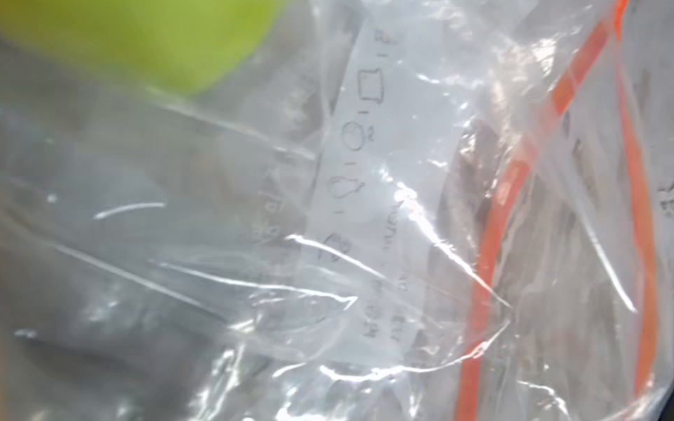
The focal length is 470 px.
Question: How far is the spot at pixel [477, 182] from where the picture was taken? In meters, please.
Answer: 0.190 meters

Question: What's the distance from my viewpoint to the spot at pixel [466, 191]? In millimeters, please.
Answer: 187 millimeters

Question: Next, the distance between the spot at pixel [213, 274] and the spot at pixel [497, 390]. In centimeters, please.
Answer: 13.1 centimeters

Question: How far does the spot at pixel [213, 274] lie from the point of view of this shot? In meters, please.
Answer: 0.131 meters

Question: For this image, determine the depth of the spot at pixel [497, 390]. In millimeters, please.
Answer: 193 millimeters

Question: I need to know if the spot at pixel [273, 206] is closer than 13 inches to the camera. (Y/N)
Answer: Y

